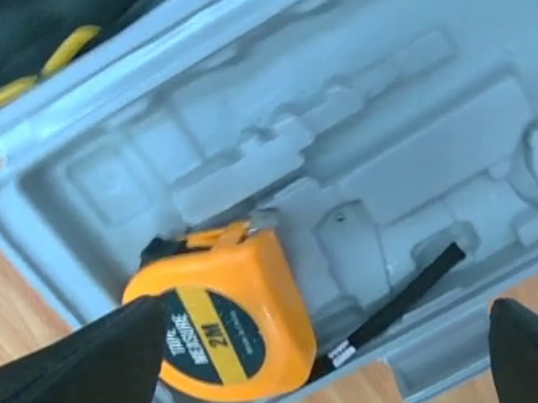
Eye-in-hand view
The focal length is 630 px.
Q: If you compare how far the tape measure near column 239, row 333 and the black-and-yellow screwdriver near column 38, row 23 are from the gripper's fingertips, which one is closer?
A: The tape measure
Q: If the grey case near column 402, row 65 stays put, does the gripper need to shift left to align with it?
A: No
Q: From what you can see on screen, is the tape measure near column 239, row 333 up or down from the grey case near column 402, row 65?
A: Down
